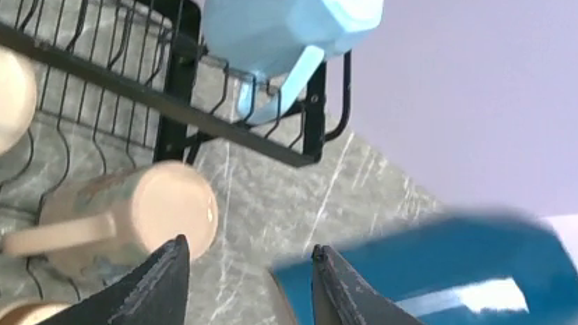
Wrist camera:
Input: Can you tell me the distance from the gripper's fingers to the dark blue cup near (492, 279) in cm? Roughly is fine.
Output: around 9 cm
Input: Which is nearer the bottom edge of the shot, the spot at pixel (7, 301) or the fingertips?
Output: the spot at pixel (7, 301)
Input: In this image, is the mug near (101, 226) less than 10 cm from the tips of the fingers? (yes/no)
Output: no
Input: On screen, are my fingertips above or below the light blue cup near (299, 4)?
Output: below
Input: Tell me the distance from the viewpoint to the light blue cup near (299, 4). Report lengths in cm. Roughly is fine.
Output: around 32 cm
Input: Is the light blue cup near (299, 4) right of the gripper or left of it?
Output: right
